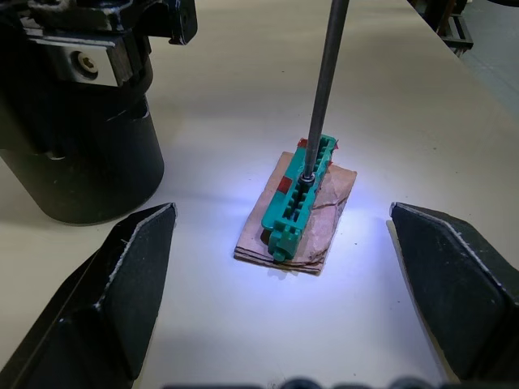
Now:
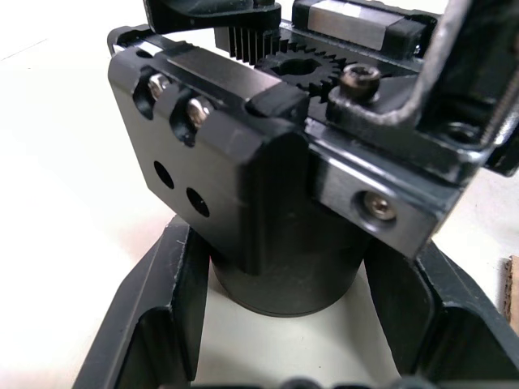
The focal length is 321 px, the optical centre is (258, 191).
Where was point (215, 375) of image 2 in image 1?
[11, 292]
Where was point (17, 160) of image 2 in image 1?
out of view
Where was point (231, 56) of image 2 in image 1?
out of view
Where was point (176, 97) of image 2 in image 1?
out of view
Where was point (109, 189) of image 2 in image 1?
out of view
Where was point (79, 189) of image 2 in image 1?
out of view
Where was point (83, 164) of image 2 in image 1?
out of view
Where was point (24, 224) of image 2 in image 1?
out of view
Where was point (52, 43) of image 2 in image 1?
out of view
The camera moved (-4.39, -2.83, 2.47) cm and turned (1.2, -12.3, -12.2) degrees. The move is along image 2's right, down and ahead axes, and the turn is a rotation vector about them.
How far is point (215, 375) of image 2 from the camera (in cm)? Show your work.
Same point in image 1: (11, 292)
Lens distortion: small
With the camera's turn undone = (11, 292) rotated by (-1.2, 12.3, 12.2) degrees = (92, 245)
Parallax in y = 245 - 375 = -130 px
Pixels from centre = 245 - 191 = 54 px
Depth = (focal length · move down - pixels from centre · move ahead) / parallax = (321 · (-2.83) - 54 · 2.47) / (-130) = (-908.43 - 133.38) / (-130) = -1041.81 / (-130) = 8.0 cm
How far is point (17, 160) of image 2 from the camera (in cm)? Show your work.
Same point in image 1: out of view, so can't triangulate
Depth ≈ 13.1 cm
